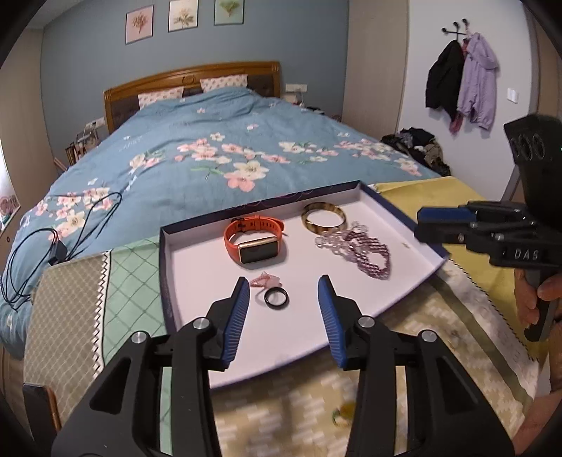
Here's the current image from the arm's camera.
Prompt: Of the point at (412, 295) and the point at (180, 96), which is a longer way from the camera? Tell me briefly.
Response: I'd go with the point at (180, 96).

Prompt: Let me know the depth of the point at (381, 237). (Unit: cm) Tell me briefly.
Response: Roughly 27 cm from the viewpoint.

Prompt: Is the camera more than 40 cm away from the point at (289, 295)? Answer yes or no.
Response: No

Prompt: Let me know the depth of the point at (213, 143). (Unit: cm) Tell me briefly.
Response: I'd say 70 cm.

Prompt: For this image, determine the depth of the point at (420, 327). (Unit: cm) Tell me briefly.
Response: I'd say 16 cm.

